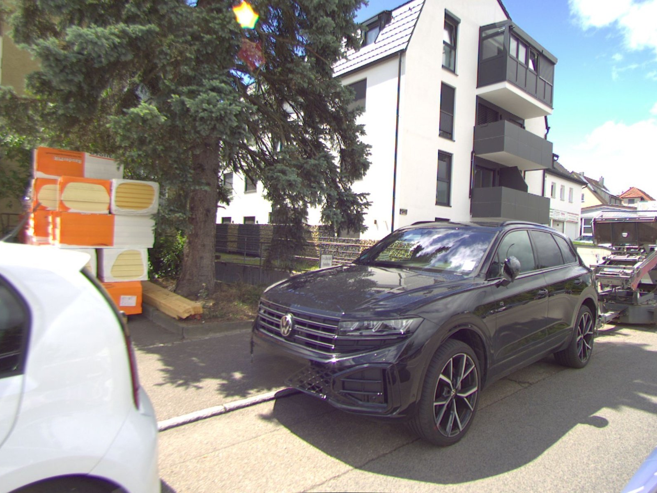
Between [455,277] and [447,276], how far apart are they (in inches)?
6.2

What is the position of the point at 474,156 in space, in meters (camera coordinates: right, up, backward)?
(6.74, 3.99, -18.48)

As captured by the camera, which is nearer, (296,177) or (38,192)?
(296,177)

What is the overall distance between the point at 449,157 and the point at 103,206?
1487 centimetres

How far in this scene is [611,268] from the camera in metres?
7.42

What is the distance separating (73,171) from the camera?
22.6 feet

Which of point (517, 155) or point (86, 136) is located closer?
point (86, 136)

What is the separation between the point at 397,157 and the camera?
1553 centimetres

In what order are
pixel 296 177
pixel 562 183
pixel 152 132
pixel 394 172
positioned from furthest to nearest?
pixel 562 183
pixel 394 172
pixel 296 177
pixel 152 132

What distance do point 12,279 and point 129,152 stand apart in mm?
4334

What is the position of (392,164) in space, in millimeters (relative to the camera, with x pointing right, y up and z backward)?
(2531, 3075, -15841)

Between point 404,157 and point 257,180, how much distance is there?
35.2 feet

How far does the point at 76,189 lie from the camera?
5.88 meters

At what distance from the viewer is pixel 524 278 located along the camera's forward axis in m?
3.76

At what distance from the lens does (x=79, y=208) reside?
591 centimetres

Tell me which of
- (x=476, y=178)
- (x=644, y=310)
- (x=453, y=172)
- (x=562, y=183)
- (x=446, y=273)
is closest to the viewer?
(x=446, y=273)

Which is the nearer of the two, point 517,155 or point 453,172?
point 453,172

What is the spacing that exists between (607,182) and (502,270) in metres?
83.4

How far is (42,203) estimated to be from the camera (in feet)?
21.8

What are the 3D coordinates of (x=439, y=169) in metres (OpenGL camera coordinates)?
(5.51, 3.66, -19.81)

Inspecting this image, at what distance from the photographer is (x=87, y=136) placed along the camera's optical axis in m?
8.44

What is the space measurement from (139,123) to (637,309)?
8.61m

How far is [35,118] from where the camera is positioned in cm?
662
